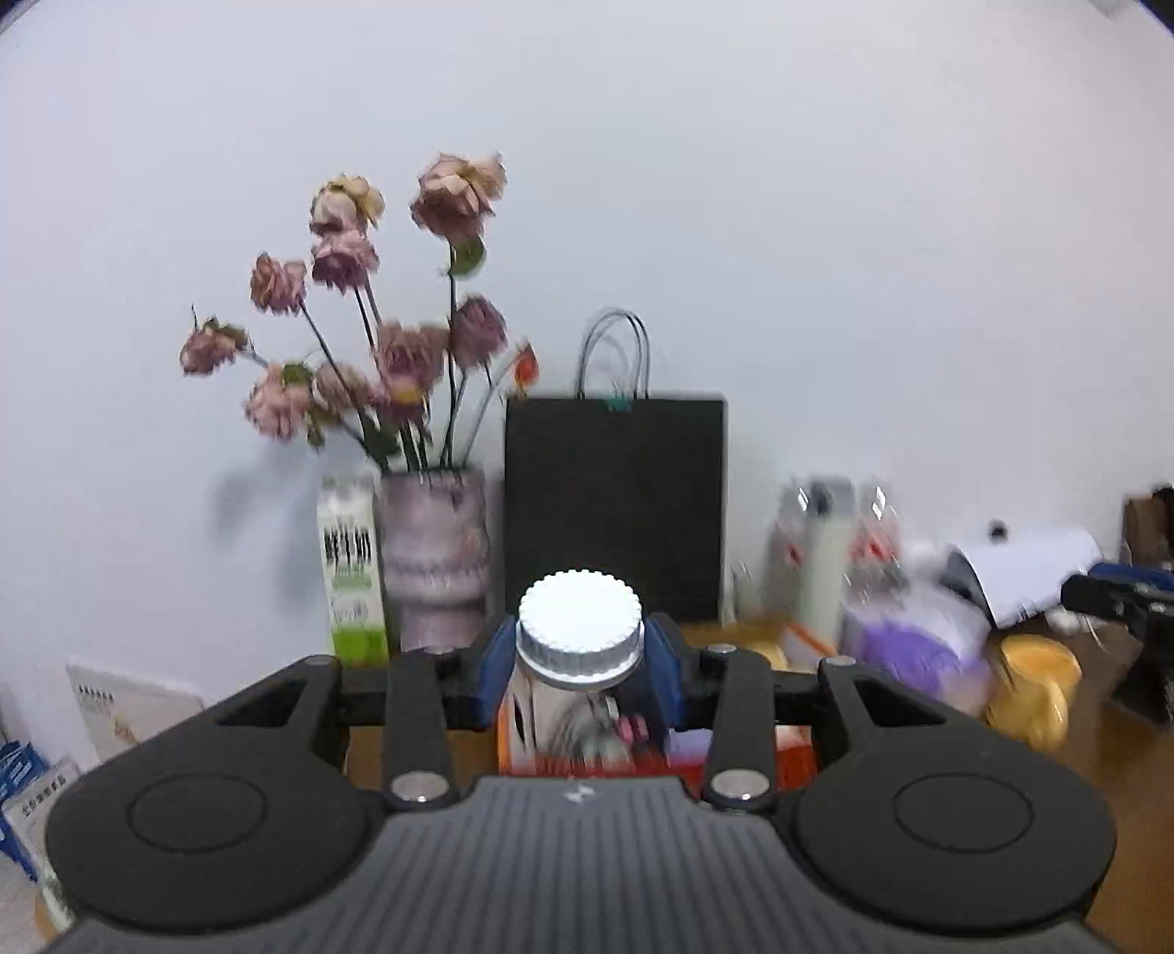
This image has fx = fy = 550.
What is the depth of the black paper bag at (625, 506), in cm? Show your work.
Physical size ≈ 25.0 cm
Edge pixels: (503, 502), (725, 510)
Apparent size = √((725 − 503)² + (510 − 502)²) = 222 px
Depth = focal length × physical size / apparent size = 550 × 25.0 / 222 = 61.9 cm
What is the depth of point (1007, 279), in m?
0.694
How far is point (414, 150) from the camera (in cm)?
63.6
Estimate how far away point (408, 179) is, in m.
0.643
